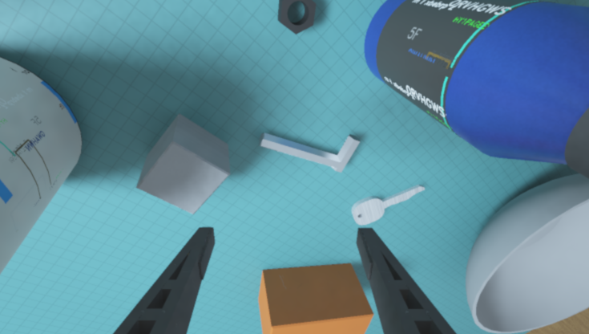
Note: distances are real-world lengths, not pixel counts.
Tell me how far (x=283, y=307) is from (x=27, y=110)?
0.620 feet

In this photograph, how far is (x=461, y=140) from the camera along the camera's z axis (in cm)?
21.7

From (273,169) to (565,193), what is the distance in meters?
0.196

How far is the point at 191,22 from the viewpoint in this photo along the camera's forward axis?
14.0cm

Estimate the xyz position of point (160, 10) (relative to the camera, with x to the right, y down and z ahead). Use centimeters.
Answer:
(-6.0, -7.0, 13.4)

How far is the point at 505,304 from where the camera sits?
30.5cm

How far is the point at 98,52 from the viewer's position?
0.453 ft

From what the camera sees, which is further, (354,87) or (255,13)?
(354,87)

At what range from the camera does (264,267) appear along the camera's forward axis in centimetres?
24.8

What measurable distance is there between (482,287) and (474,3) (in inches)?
8.07

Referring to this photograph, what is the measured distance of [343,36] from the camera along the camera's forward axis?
159 mm

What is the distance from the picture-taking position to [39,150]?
118mm

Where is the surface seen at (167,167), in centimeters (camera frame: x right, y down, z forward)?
(-6.0, 0.0, 14.3)

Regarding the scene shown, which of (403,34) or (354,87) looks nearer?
(403,34)

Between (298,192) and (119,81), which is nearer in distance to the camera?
(119,81)

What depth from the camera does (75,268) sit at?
206 mm

